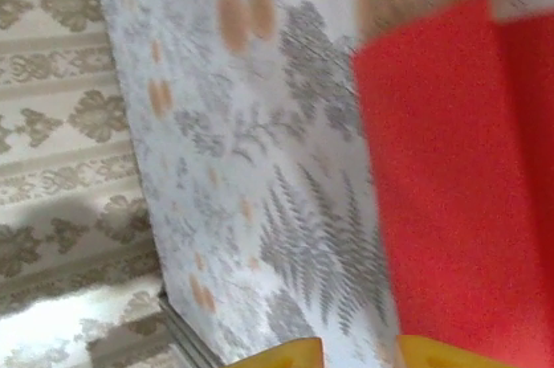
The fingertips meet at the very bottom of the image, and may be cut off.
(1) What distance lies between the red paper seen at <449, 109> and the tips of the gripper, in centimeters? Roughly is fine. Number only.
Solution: 10
